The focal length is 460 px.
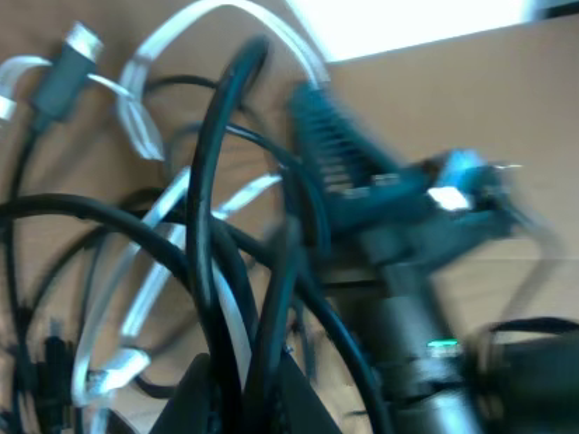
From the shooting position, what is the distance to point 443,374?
0.21 m

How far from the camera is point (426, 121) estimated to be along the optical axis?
0.86 m

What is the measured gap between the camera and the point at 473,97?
839 millimetres

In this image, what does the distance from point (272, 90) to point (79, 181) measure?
406mm

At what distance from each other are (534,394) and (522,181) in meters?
0.66

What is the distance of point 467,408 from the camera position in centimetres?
20.8

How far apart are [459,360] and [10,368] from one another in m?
0.27

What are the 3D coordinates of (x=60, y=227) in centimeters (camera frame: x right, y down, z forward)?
(-17.1, 0.8, 32.4)

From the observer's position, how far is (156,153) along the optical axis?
42.9 cm

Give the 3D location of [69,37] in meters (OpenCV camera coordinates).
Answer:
(-0.170, -0.139, 0.334)

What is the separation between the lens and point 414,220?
8.73 inches

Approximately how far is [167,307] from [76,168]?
17.1cm

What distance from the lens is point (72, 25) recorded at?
338mm

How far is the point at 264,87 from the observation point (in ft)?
2.14

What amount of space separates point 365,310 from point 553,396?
0.258ft

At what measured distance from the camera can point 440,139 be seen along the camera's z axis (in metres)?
0.84

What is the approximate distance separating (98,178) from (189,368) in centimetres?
31.7

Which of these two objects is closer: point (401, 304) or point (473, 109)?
point (401, 304)

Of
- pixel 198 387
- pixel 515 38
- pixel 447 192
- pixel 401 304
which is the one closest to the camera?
pixel 198 387

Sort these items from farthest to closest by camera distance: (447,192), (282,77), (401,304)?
(282,77)
(447,192)
(401,304)

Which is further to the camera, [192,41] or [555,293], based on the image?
[555,293]

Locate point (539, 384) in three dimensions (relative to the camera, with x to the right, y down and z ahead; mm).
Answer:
(101, 68, 194)

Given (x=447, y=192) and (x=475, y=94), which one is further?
(x=475, y=94)
